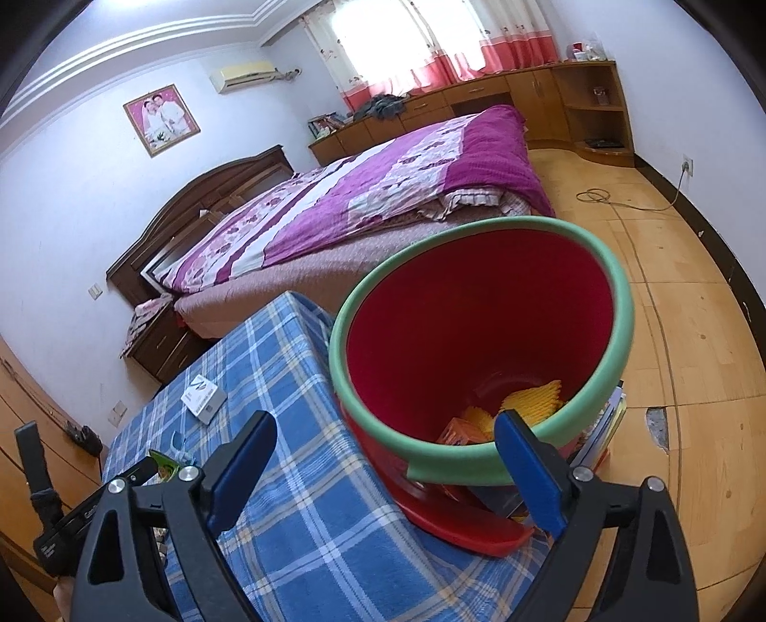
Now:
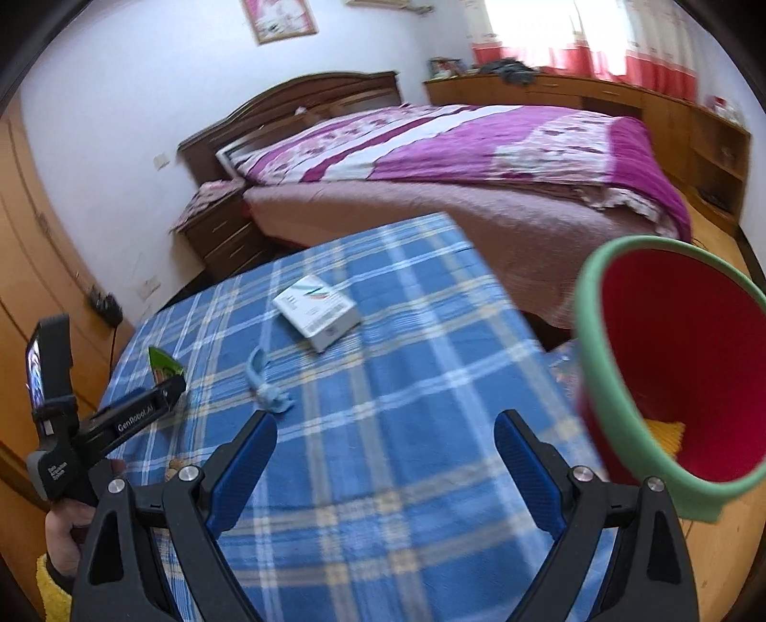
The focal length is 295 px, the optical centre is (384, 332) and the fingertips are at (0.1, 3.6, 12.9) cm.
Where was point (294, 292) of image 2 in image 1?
[190, 389]
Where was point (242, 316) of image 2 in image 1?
[170, 415]
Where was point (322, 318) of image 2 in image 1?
[202, 402]
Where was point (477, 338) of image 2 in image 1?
[284, 385]
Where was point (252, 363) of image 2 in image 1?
[173, 444]
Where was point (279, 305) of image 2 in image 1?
[183, 401]
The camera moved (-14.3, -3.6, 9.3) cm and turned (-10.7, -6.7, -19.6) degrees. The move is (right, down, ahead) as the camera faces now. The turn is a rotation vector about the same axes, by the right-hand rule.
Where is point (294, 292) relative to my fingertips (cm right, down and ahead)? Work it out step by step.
Match in image 1: (190, 389)
Lens distortion: too large to triangulate
Depth ≈ 28.4 cm
Right of the camera ≈ -9.0 cm
Down from the camera ≈ -4.1 cm
Offset = (right, down, depth) − fingertips = (-9.0, -4.1, 28.4) − (0.1, 3.6, 12.9) = (-9.1, -7.7, 15.5) cm
Would the fingertips close on that exact spot? no
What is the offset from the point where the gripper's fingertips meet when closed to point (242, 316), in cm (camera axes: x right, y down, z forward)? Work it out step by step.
Match in image 1: (170, 415)
Lens distortion: too large to triangulate
Depth ≈ 31.9 cm
Right of the camera ≈ -16.8 cm
Down from the camera ≈ -1.9 cm
Offset = (right, down, depth) − fingertips = (-16.8, -1.9, 31.9) − (0.1, 3.6, 12.9) = (-16.9, -5.5, 19.0) cm
Would the fingertips close on that exact spot? no
